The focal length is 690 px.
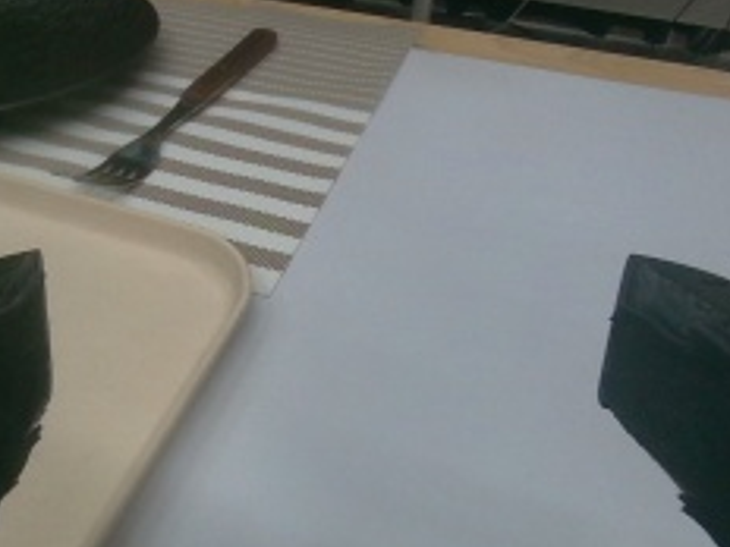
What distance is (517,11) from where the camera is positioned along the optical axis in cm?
207.3

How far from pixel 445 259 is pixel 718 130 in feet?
0.65

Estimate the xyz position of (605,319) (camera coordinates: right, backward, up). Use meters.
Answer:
(0.085, -0.262, -0.016)

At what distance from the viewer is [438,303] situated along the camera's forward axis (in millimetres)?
258

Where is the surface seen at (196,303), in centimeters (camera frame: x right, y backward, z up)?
(-6.0, -23.9, -1.1)

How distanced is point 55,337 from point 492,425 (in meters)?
0.14

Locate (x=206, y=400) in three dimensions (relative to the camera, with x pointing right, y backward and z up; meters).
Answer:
(-0.050, -0.211, -0.040)

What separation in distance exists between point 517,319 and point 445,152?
11.3cm

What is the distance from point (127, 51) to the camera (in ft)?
1.16

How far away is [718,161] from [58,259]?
1.016 feet

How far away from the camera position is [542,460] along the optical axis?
21.2cm

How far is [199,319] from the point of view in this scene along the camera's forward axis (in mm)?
233

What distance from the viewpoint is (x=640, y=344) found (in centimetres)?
9.3

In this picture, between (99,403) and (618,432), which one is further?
(618,432)

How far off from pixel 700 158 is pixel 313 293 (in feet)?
0.72

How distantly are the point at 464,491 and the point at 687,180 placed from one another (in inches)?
8.38

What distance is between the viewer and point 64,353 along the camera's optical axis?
0.21 m

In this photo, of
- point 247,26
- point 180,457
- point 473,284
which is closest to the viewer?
point 180,457

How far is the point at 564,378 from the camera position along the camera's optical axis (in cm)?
23.7

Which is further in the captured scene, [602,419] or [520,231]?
[520,231]

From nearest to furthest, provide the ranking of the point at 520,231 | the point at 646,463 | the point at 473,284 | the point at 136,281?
1. the point at 646,463
2. the point at 136,281
3. the point at 473,284
4. the point at 520,231

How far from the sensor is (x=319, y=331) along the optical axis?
24.0cm

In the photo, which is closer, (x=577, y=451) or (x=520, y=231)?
(x=577, y=451)
